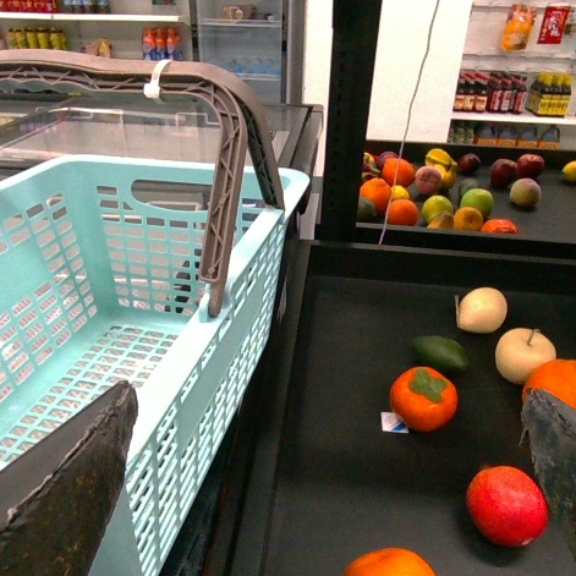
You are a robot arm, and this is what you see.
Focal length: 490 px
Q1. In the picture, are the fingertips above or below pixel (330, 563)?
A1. Above

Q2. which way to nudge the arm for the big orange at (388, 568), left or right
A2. Right

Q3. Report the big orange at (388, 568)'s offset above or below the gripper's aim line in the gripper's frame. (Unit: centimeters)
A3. 33.4cm down

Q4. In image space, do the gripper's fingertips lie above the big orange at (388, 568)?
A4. Yes

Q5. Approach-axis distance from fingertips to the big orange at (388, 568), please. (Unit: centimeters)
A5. 16.3cm

